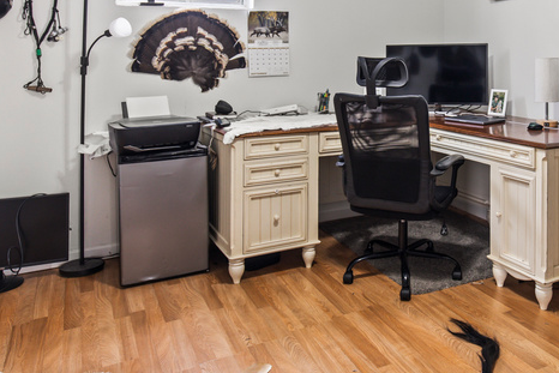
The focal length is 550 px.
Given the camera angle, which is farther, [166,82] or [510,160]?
[166,82]

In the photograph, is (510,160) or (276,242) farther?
(276,242)

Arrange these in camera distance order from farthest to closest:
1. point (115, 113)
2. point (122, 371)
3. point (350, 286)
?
point (115, 113)
point (350, 286)
point (122, 371)

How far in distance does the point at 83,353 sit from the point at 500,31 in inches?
123

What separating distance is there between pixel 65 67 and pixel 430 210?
7.81 feet

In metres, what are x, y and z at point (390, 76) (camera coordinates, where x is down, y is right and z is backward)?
(-0.78, 0.79, -3.84)

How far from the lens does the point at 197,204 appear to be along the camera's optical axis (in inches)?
136

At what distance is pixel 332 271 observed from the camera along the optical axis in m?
3.44

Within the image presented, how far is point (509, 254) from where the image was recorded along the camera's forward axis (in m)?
2.86

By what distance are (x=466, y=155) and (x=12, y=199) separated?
2.63 meters

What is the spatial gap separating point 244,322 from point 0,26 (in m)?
2.23

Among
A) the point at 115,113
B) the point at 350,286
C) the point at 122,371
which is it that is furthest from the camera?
the point at 115,113

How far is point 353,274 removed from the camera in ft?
11.0

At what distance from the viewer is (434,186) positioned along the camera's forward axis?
2890 millimetres

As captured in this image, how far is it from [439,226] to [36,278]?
8.41 ft

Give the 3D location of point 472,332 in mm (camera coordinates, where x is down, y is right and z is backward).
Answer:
(673, 892, -2547)

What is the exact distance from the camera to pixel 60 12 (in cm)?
362

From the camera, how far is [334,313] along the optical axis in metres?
2.90

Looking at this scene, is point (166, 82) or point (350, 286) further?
point (166, 82)

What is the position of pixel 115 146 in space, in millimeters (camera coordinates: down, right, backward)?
(-256, -910, -3540)

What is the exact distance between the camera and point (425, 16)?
14.3 feet

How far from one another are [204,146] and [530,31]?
227 centimetres

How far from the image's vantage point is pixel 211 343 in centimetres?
274
